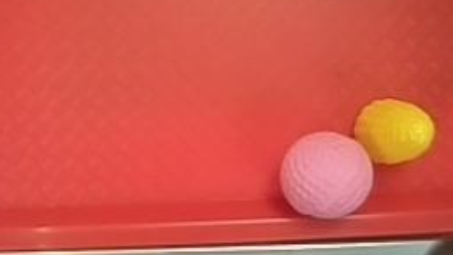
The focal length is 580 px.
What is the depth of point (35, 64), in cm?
28.8
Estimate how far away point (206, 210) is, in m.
0.285
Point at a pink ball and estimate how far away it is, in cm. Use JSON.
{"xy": [327, 167], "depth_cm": 25.9}
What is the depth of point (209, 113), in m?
0.289
